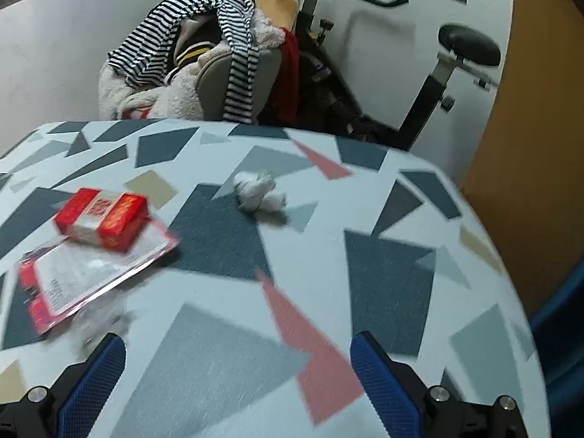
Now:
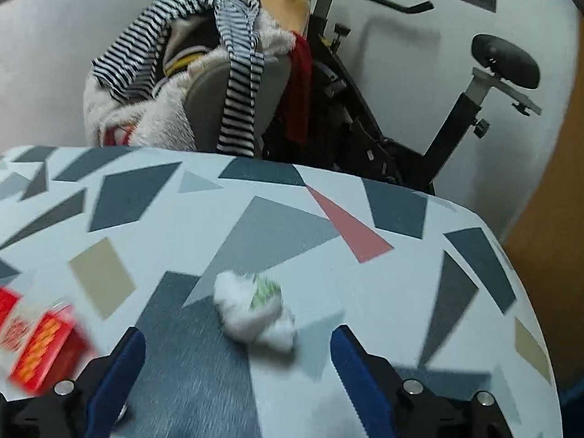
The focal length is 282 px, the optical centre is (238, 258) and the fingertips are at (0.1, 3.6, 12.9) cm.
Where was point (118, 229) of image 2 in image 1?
[159, 165]
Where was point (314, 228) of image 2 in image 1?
[297, 162]
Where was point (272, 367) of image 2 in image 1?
[272, 226]
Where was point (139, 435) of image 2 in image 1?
[186, 266]
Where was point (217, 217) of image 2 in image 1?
[229, 156]
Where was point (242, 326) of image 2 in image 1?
[250, 194]
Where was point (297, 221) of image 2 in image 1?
[285, 159]
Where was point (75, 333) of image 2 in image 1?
[146, 204]
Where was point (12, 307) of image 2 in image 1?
[95, 195]
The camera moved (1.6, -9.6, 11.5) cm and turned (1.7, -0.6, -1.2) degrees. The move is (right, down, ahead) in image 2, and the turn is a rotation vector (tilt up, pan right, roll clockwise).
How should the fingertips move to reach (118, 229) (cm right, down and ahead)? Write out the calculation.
Same point in image 1: (159, 165)
Lens distortion: too large to triangulate
Depth by eye ≈ 27.2 cm
Right of the camera ≈ -12.4 cm
Down from the camera ≈ -2.9 cm
Offset = (right, down, depth) − fingertips = (-12.4, -2.9, 27.2) − (0.1, 3.6, 12.9) = (-12.5, -6.5, 14.3) cm
Between the fingers? no
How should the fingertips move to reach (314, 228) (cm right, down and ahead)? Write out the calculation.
Same point in image 1: (297, 162)
Lens distortion: too large to triangulate
Depth by eye ≈ 27.4 cm
Right of the camera = (x − centre x) × depth ÷ focal length = (314 − 238) × 27.4 ÷ 282 = 7.4 cm
Down from the camera = (y − centre y) × depth ÷ focal length = (228 − 258) × 27.4 ÷ 282 = -2.9 cm
Offset = (right, down, depth) − fingertips = (7.4, -2.9, 27.4) − (0.1, 3.6, 12.9) = (7.3, -6.5, 14.5) cm
Between the fingers? no
